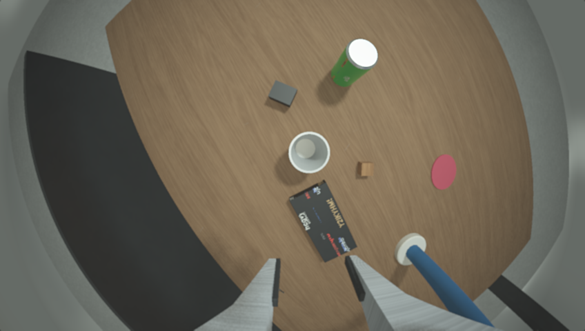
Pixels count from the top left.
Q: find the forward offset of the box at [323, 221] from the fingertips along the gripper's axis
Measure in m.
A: 0.310
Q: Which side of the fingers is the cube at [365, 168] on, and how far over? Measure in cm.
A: right by 14.1
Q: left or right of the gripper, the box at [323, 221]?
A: right
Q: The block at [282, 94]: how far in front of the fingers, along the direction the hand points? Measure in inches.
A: 12.0
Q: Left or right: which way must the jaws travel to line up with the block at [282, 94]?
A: left
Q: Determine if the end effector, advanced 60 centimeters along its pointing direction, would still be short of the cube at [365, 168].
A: no
